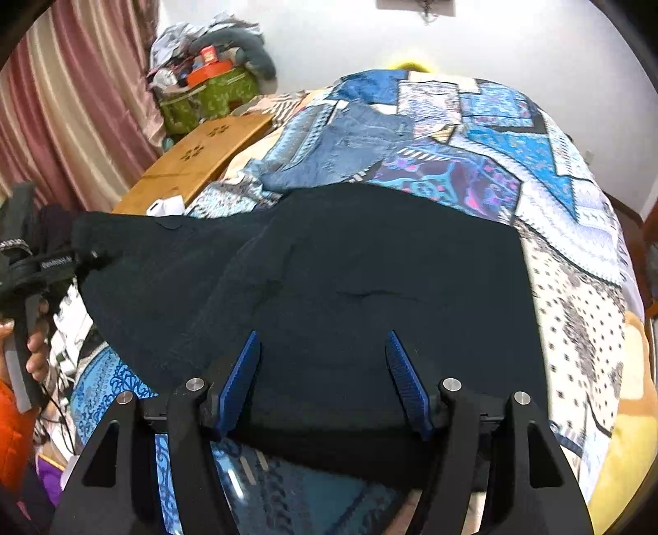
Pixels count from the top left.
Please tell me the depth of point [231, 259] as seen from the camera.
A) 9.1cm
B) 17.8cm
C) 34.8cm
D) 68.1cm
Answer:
B
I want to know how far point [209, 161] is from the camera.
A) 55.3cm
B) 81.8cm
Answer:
A
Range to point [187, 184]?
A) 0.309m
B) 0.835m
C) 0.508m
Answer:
C
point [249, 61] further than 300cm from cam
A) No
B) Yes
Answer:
A
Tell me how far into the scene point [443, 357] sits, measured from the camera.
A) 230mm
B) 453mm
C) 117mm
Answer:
C
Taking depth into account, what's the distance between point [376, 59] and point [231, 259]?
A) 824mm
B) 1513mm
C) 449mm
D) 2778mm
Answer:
B
